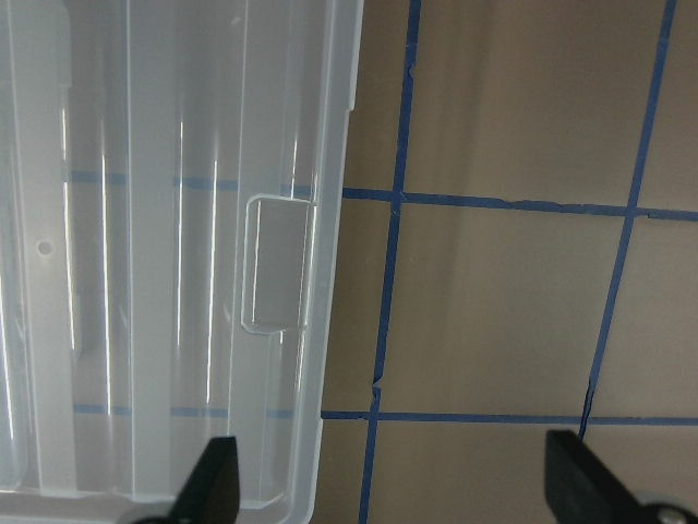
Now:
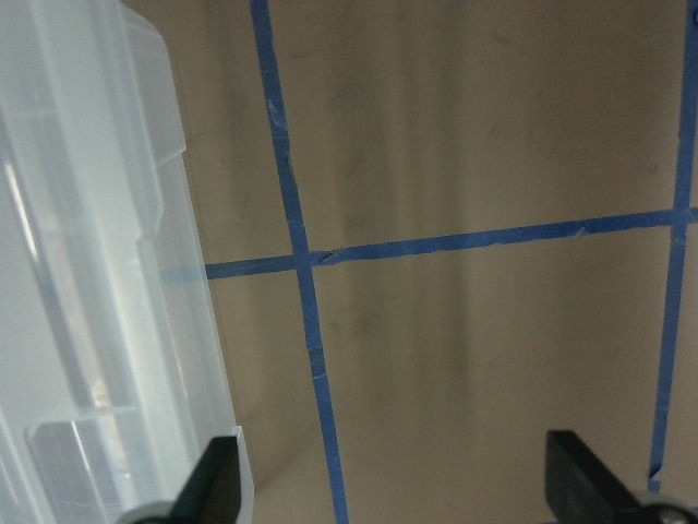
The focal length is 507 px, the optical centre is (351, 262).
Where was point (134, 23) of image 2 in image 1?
out of view
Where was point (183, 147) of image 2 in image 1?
[70, 86]
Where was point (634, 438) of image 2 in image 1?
[363, 351]
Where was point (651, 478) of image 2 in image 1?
[375, 385]
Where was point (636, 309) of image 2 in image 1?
[366, 256]
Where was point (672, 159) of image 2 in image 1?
[392, 158]
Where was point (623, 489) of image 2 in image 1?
on the gripper
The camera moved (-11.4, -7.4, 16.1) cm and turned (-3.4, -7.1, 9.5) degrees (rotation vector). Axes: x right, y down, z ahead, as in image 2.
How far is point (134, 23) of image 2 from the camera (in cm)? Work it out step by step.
Match in image 1: out of view, so can't triangulate
Estimated depth: about 27.1 cm
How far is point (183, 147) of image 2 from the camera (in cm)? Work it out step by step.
Match in image 1: (70, 86)
Lens distortion: small
Without the rotation = (70, 86) rotated by (3.4, 7.1, -9.5) degrees = (117, 106)
Disparity in x = 117 - 183 = -66 px
Pixels from centre = 117 - 351 = -234 px
Depth = (focal length * move right - pixels from centre * move ahead) / disparity = (507 * (-11.4) - (-234) * 16.1) / (-66) = (-5779.8 - (-3767.4)) / (-66) = -2012.4 / (-66) = 30.5 cm
